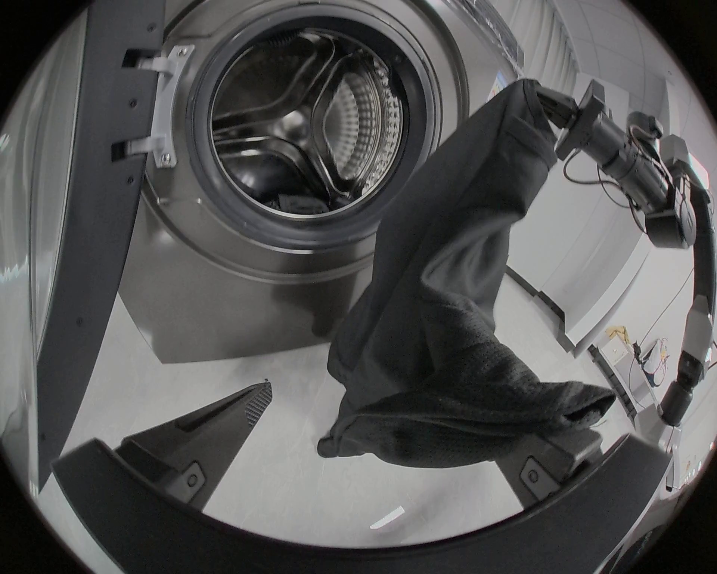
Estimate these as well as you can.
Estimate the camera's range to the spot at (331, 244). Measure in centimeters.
It's about 29.8 cm away.
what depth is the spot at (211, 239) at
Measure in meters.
Somewhere near 0.208 m.
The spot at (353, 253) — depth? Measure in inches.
About 13.1 in.
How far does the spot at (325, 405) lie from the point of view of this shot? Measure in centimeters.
It's about 38.3 cm away.
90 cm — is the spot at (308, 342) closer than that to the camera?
Yep
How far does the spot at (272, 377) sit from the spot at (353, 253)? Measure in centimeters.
Just about 32.4 cm.
